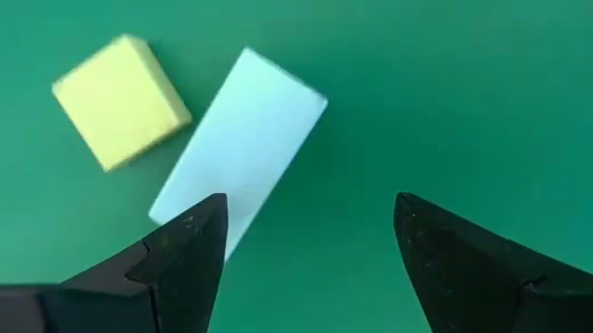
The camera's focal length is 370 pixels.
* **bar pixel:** (238, 149)
